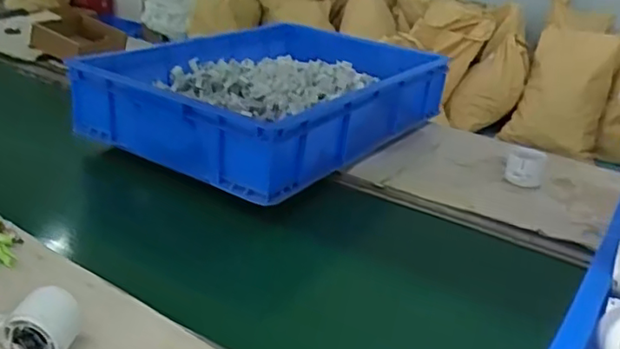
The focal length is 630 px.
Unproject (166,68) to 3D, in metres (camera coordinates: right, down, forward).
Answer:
(-0.254, -0.188, 1.108)

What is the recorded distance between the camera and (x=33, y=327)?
1.780 ft

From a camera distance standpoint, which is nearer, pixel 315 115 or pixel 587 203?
pixel 315 115

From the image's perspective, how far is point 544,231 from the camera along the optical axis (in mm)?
850

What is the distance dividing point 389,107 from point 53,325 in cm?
66.0

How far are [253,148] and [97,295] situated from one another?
0.869 ft

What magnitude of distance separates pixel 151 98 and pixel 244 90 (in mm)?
271

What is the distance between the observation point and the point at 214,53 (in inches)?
47.18

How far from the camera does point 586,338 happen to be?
0.47m

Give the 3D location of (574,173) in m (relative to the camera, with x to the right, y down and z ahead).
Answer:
(0.436, -0.002, 1.032)

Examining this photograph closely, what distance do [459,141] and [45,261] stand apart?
0.71m

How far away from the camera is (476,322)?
0.72 m

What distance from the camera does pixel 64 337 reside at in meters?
0.56

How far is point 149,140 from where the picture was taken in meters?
0.92

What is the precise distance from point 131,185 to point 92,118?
0.398 ft

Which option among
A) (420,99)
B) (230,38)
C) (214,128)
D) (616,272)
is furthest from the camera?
(230,38)

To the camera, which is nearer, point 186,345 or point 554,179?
point 186,345

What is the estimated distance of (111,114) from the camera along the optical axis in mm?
917

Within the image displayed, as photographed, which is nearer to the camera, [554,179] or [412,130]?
[554,179]

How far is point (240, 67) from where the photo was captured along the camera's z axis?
3.832 ft

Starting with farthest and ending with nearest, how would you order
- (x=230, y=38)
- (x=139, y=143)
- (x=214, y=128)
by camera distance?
(x=230, y=38)
(x=139, y=143)
(x=214, y=128)

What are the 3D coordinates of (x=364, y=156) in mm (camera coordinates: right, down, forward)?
(87, -29, 1006)

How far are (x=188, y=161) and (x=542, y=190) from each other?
0.54 metres
